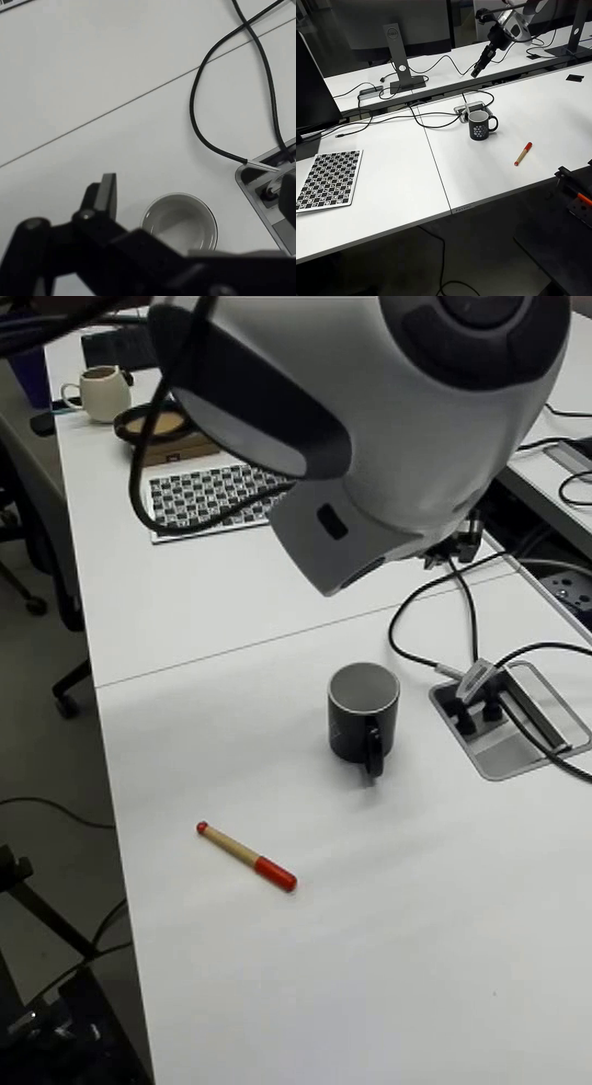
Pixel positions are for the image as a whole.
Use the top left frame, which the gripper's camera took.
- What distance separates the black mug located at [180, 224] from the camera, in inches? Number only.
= 16.1
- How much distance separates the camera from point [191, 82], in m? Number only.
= 0.483
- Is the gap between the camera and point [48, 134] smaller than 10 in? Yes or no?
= No
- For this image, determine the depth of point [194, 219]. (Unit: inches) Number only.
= 15.9
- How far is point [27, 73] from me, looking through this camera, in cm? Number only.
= 52.2
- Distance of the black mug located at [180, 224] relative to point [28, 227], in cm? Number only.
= 32.8
